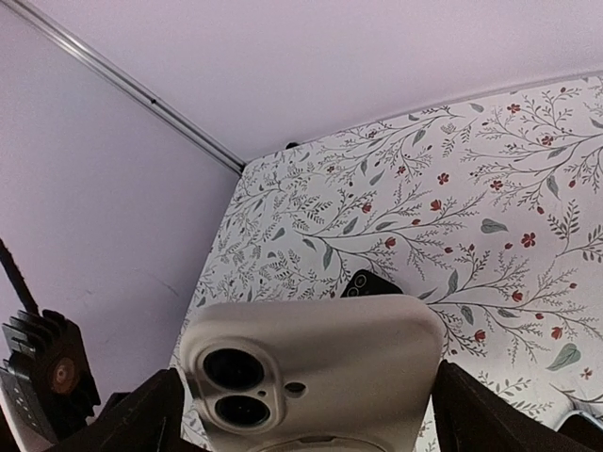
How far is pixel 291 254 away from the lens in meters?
0.510

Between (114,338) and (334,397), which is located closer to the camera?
(334,397)

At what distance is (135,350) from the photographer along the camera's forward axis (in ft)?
1.993

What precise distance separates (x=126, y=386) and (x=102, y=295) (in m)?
0.213

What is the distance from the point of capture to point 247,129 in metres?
0.695

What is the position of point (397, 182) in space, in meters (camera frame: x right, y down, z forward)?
(0.131, -0.059, 0.434)

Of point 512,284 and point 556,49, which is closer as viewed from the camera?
point 512,284

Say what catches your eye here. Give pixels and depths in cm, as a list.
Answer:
- phone (232, 369): 7.8 cm

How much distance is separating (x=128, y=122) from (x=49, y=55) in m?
0.259

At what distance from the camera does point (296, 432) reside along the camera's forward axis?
0.276 feet

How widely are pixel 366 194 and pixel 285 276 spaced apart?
17.4 cm

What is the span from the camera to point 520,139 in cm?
32.5

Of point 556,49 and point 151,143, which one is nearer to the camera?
point 556,49

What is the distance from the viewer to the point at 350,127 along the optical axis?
1.944 ft

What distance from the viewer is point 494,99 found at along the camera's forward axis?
0.377 metres

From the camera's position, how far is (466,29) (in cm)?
33.3

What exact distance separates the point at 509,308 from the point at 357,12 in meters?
0.407

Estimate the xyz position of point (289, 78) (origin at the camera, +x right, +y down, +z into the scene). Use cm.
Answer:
(-2.3, -25.7, 52.5)
